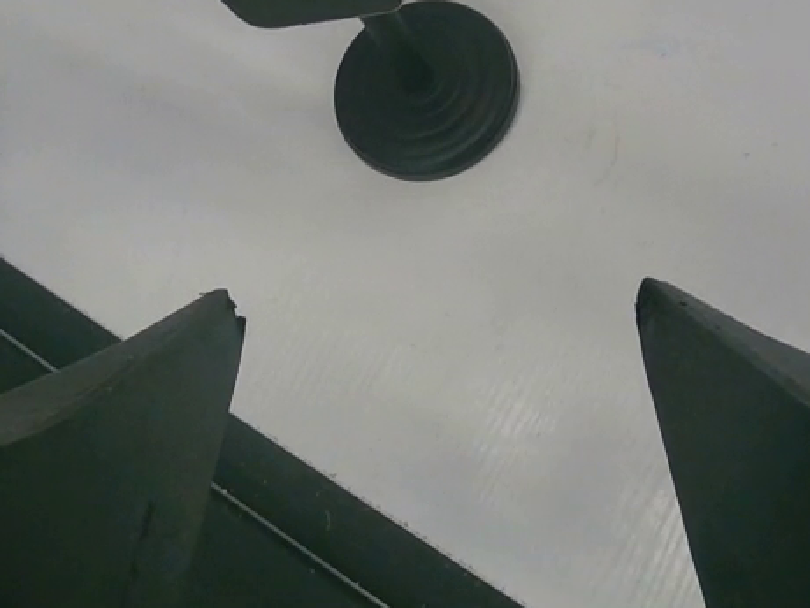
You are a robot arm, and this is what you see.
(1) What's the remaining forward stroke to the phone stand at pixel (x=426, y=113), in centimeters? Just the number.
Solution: 21.5
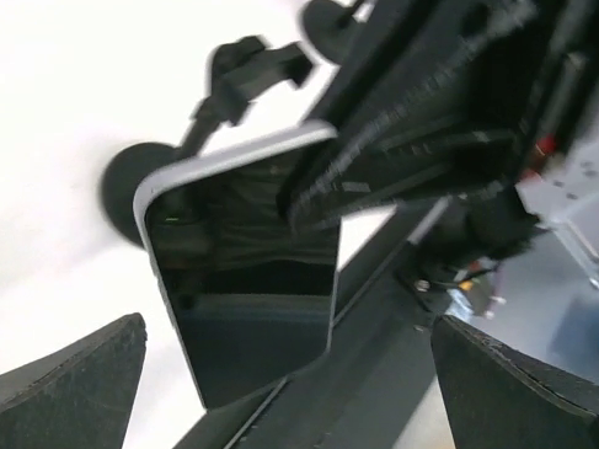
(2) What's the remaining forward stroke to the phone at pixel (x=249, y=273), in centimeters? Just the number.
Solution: 3.4
